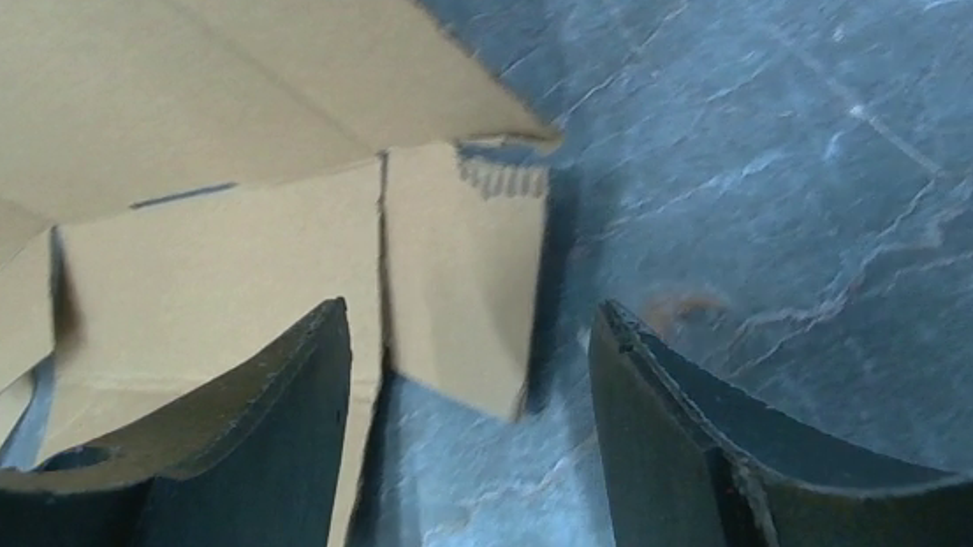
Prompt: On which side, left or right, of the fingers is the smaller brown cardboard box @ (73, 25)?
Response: left

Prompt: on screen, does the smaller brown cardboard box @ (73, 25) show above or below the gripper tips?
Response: above

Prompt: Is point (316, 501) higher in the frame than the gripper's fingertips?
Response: no

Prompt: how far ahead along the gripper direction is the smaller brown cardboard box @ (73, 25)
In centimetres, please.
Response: approximately 5.9 cm

